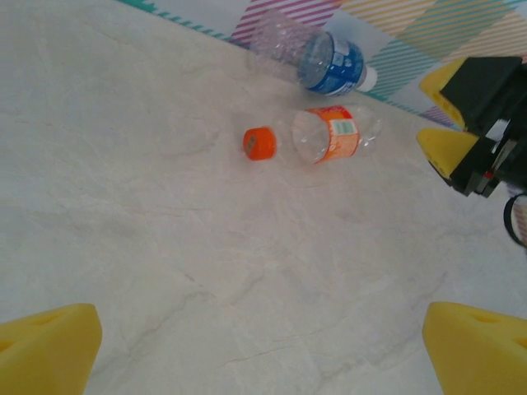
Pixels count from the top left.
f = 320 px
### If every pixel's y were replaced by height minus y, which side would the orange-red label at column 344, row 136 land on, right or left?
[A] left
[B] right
B

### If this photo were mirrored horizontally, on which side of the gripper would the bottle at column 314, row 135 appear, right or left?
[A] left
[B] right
A

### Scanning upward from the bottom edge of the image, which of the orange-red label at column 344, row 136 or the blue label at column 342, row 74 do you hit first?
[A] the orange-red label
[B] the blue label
A

